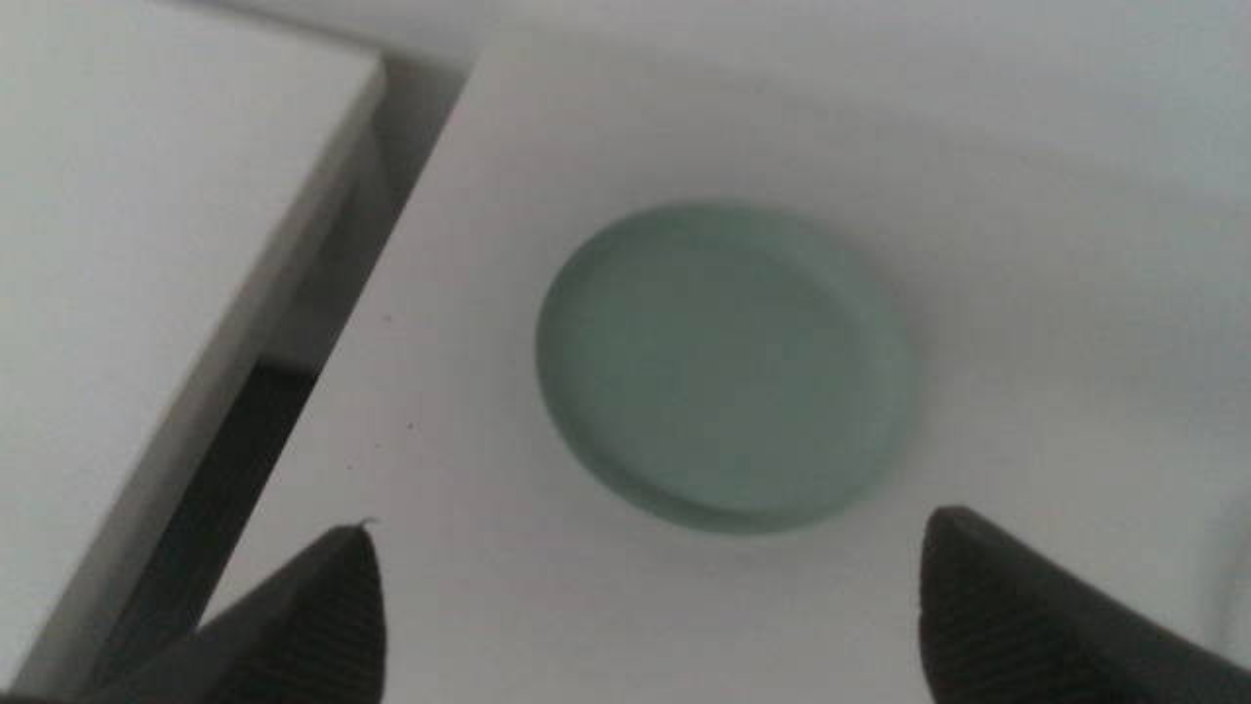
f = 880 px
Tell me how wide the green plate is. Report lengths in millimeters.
I'd put it at 188 mm.
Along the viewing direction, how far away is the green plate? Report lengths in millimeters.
Roughly 449 mm from the viewpoint.
